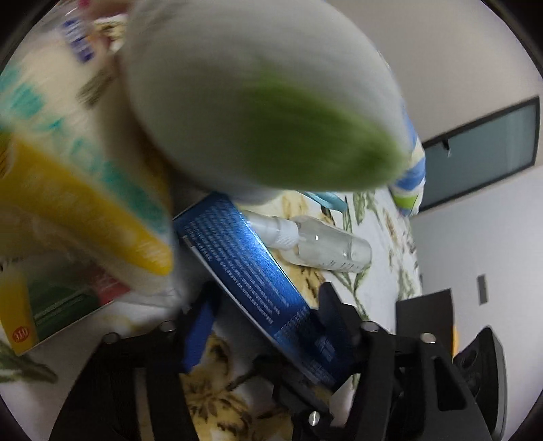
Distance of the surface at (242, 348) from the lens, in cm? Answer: roughly 10.6 cm
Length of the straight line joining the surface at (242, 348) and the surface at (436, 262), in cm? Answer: roughly 207.6 cm
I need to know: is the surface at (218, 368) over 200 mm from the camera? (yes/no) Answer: no
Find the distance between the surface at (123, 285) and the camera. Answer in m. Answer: roughly 0.064 m
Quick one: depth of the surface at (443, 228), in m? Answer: roughly 1.494 m
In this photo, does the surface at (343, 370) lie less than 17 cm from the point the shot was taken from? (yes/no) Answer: yes
